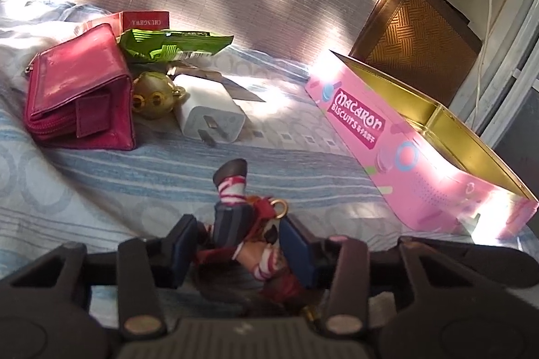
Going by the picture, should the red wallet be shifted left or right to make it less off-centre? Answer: Right
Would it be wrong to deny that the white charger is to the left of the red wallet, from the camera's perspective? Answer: No
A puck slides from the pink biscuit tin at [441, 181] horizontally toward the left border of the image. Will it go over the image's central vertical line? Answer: Yes
